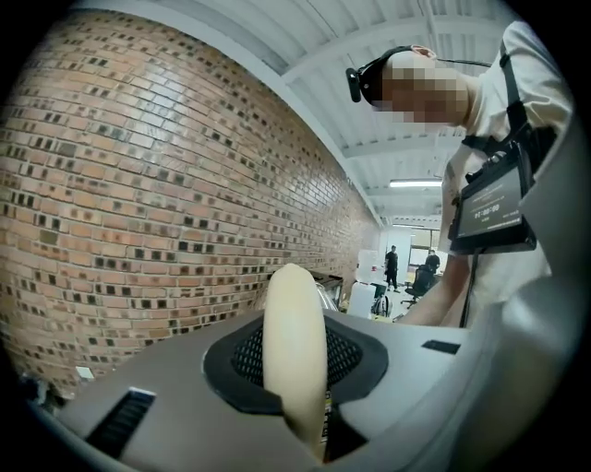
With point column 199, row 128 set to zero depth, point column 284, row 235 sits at 56.2 centimeters.
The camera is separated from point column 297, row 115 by 111.5 centimeters.
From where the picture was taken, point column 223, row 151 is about 67.5 centimeters away.
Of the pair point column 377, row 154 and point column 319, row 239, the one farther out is point column 377, row 154.
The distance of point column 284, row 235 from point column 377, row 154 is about 197.0 centimeters.
